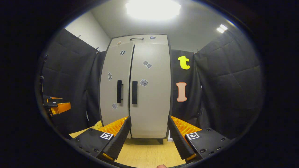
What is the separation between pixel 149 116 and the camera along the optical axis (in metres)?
0.413

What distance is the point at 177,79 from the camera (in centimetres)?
102.0

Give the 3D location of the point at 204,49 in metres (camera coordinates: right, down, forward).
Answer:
(0.818, -0.623, 0.774)

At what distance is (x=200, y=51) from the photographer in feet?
2.864

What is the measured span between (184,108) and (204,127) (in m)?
0.474

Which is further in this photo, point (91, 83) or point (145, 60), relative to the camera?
point (91, 83)

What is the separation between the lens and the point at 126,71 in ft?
1.438

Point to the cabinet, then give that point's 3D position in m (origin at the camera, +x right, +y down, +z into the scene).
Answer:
[149, 70], at (-0.003, -0.107, 0.437)

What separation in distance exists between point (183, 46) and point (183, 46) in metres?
0.014

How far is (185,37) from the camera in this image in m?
1.054

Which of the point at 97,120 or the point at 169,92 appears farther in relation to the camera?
the point at 97,120

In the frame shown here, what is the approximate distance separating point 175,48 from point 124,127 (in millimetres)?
1399

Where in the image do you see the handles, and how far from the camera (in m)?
[134,92], 0.415 m

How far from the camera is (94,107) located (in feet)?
2.979

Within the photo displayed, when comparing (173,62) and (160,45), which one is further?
(173,62)

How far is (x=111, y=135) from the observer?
0.063m

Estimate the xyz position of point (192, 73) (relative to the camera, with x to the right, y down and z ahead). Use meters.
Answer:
(0.664, -0.225, 1.018)

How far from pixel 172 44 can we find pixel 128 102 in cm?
131.3

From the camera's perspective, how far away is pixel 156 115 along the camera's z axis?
0.413 metres
